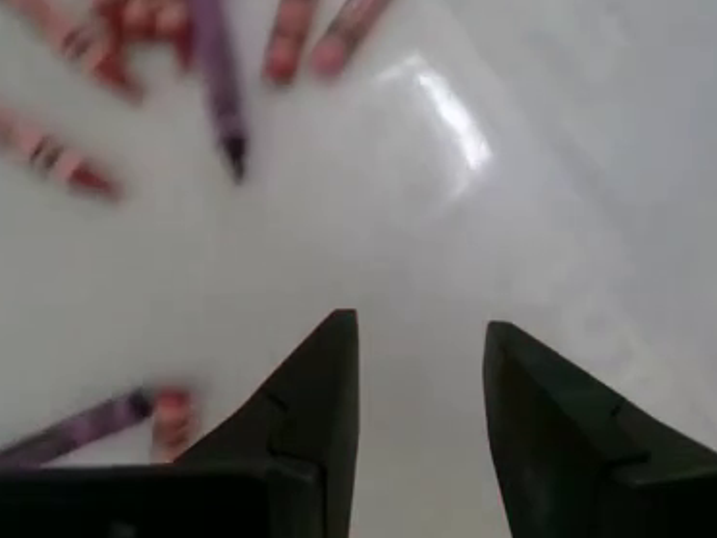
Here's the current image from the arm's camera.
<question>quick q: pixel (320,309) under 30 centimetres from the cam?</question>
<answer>yes</answer>
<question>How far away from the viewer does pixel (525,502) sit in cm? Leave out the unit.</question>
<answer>8.4</answer>
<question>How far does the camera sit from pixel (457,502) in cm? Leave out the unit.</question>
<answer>16.6</answer>
